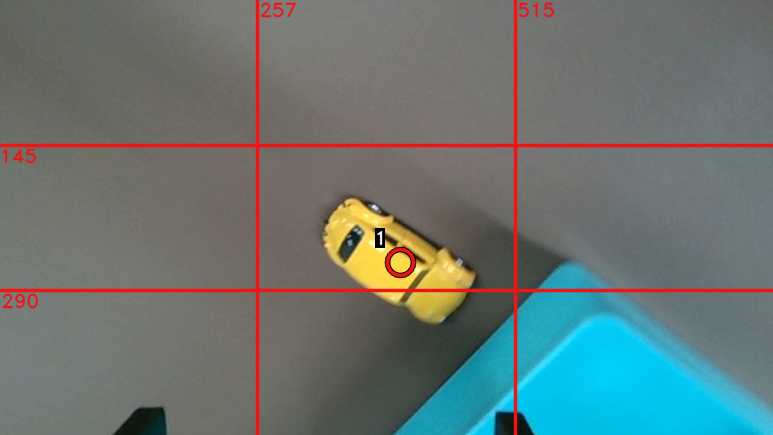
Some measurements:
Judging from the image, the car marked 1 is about 11 centimetres long.
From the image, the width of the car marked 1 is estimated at 5 centimetres.
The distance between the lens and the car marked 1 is 36 centimetres.
